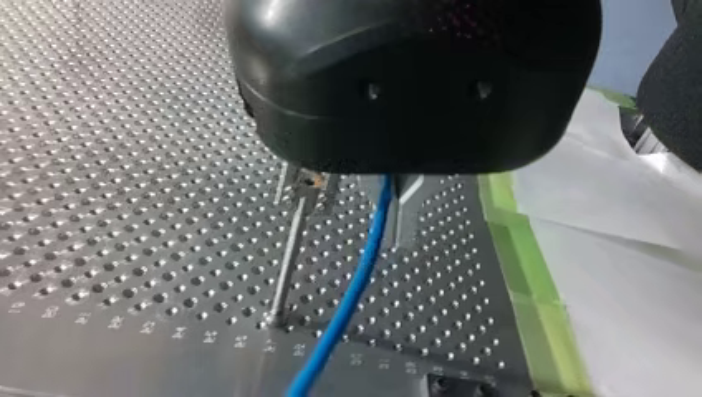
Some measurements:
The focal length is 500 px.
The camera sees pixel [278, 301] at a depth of 345 millimeters.
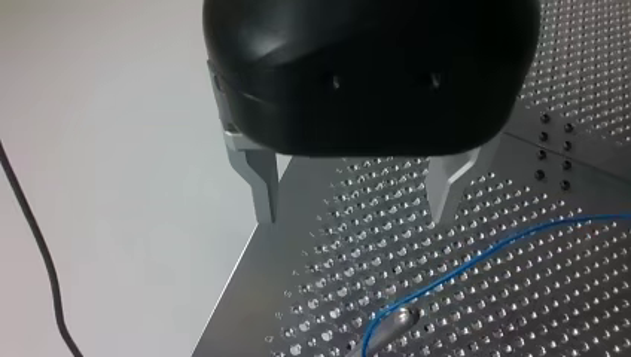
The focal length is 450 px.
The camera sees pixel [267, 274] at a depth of 388 millimeters.
